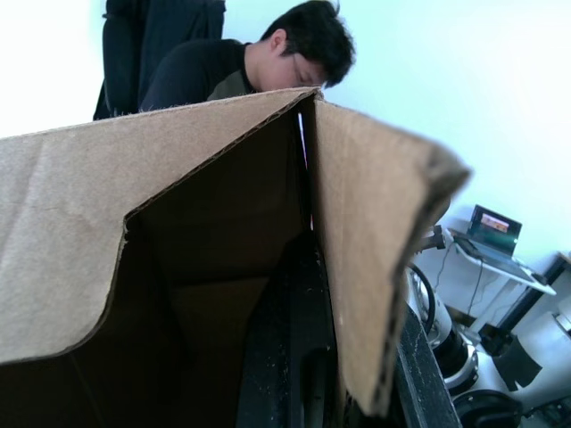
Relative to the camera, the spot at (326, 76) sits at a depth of 87 cm.
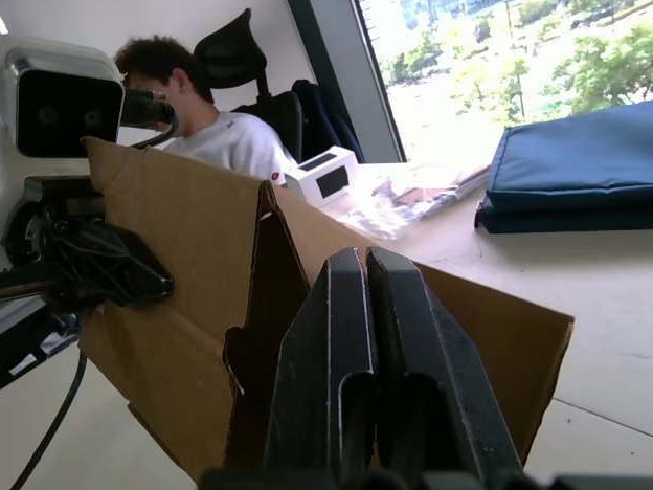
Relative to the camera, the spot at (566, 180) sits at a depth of 39 cm.
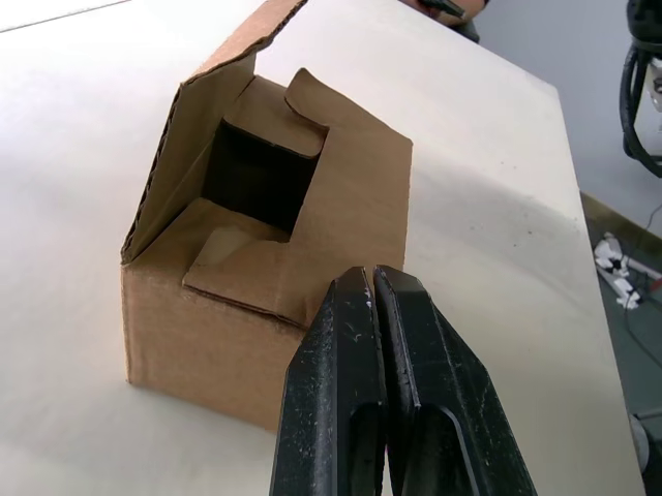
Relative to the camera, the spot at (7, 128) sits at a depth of 17 cm.
